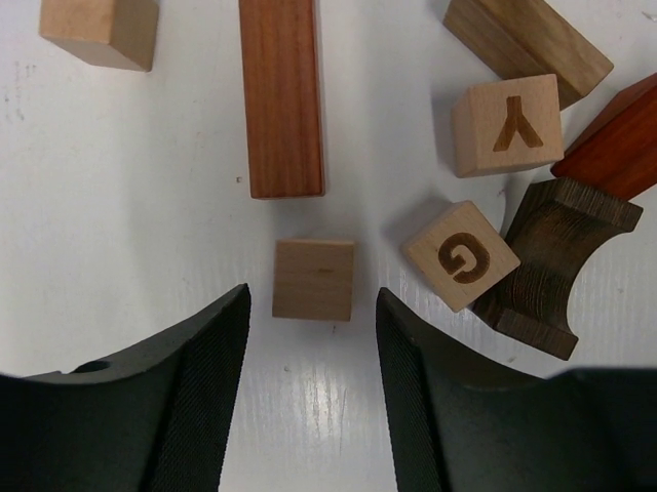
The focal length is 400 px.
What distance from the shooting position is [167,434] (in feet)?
0.248

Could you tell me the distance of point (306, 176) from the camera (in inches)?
6.36

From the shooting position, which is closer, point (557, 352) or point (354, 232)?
point (557, 352)

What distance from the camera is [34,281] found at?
0.631 ft

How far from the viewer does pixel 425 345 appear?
91 millimetres

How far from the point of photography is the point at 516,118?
138 millimetres

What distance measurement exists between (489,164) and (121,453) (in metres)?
0.133

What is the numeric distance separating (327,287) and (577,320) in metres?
0.109

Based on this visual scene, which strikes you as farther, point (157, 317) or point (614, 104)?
point (157, 317)

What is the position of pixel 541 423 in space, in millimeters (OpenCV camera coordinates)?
(22, 18, 40)

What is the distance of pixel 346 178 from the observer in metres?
0.174

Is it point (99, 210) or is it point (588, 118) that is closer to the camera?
point (588, 118)

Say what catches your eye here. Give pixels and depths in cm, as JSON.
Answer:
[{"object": "long reddish-brown block", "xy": [282, 97], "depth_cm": 16.0}, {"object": "plain cube", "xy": [313, 280], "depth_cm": 14.9}]

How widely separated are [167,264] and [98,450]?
0.136 metres

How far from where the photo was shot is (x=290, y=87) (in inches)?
6.30

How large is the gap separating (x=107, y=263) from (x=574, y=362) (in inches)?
8.41

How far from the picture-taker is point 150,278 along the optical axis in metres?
0.186

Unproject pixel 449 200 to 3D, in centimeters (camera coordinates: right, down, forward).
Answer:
(5.2, -2.0, 17.0)
